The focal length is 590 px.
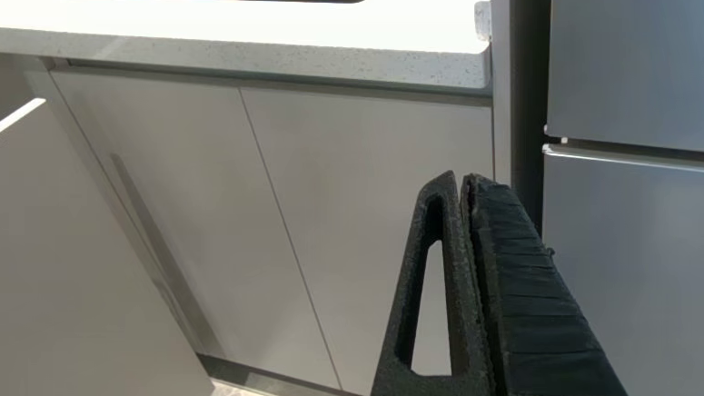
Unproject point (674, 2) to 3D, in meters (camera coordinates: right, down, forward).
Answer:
(0.226, -0.138, 0.389)

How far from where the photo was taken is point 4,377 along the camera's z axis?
78.8cm

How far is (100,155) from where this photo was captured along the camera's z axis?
3.036ft

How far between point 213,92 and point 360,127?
0.634ft

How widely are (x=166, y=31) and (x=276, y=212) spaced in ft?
0.903

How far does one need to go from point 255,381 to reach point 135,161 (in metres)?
0.587

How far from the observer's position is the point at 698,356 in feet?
1.845

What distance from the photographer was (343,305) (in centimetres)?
92.5

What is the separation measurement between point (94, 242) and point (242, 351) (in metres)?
0.411

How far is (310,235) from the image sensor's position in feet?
2.766

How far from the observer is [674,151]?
18.13 inches

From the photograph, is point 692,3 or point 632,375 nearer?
point 692,3

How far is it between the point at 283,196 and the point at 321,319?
0.269 meters

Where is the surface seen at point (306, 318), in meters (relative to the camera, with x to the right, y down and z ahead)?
(-0.073, 0.203, 1.002)

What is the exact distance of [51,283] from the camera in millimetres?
827

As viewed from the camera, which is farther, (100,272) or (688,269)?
(100,272)

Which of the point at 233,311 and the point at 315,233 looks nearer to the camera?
the point at 315,233

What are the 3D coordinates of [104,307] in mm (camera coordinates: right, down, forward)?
(-361, 162, 907)

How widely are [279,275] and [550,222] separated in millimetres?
512

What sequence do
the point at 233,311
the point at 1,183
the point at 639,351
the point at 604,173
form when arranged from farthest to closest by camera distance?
the point at 233,311 → the point at 1,183 → the point at 639,351 → the point at 604,173

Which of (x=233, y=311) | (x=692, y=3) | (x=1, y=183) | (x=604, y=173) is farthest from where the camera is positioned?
(x=233, y=311)

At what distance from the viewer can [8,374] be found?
31.17 inches

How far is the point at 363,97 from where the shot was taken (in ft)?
2.113
